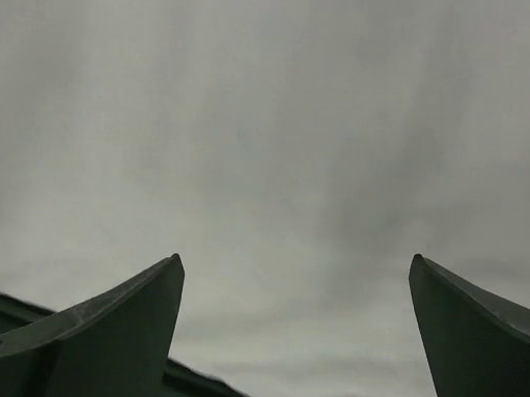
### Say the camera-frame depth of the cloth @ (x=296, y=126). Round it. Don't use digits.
Twenty-four centimetres

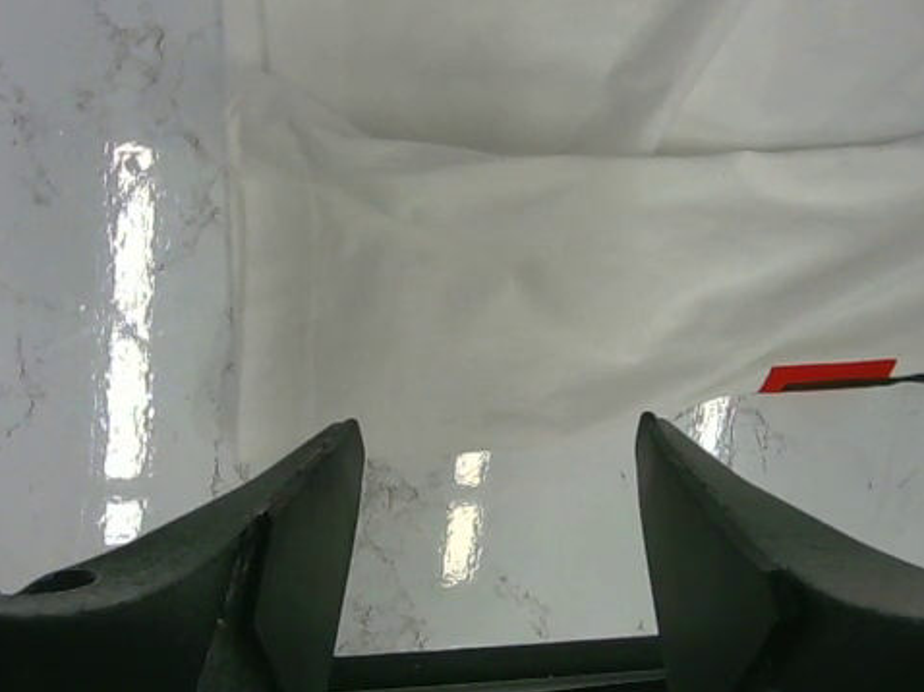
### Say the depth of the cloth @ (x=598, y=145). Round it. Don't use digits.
Twenty-nine centimetres

